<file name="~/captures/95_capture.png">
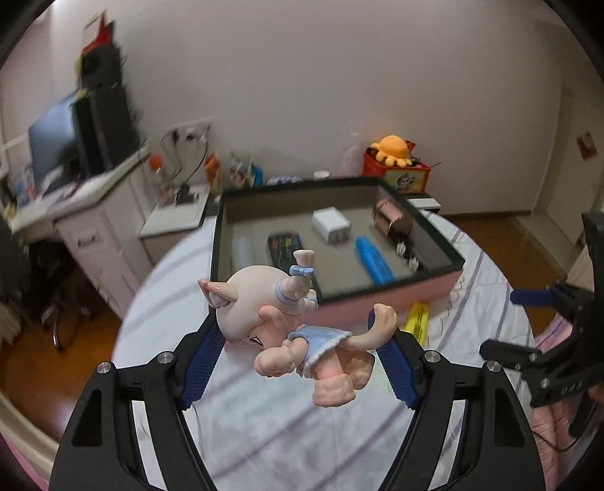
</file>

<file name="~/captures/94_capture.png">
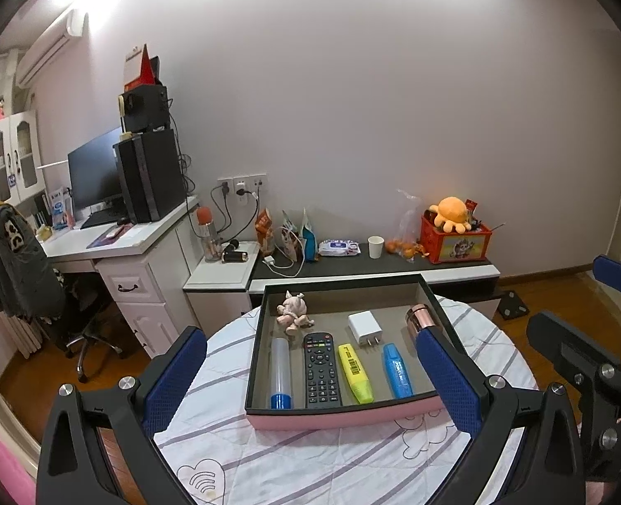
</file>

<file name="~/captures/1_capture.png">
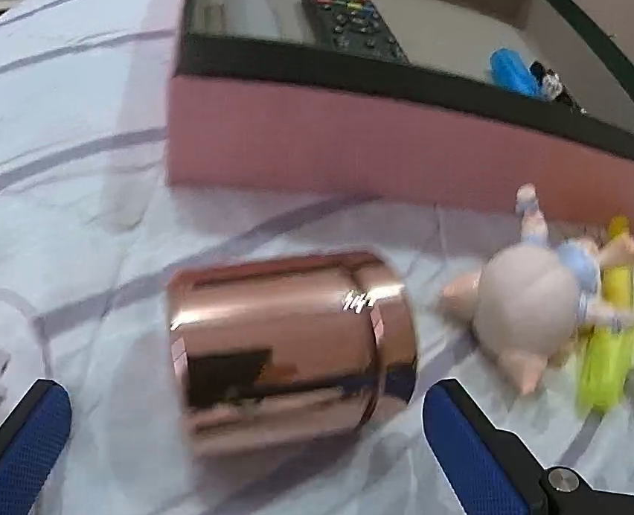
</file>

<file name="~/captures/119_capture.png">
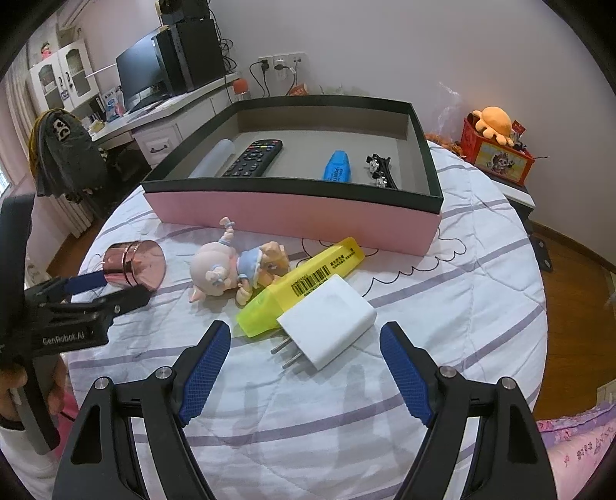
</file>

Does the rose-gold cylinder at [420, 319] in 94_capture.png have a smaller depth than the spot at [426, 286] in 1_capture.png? nope
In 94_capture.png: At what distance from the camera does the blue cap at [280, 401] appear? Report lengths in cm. 27.1 cm
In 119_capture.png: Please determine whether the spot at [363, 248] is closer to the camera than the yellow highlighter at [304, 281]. nope
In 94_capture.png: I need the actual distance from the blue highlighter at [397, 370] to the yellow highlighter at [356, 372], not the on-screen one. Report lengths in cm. 5.7 cm
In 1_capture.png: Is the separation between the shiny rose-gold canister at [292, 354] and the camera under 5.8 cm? nope
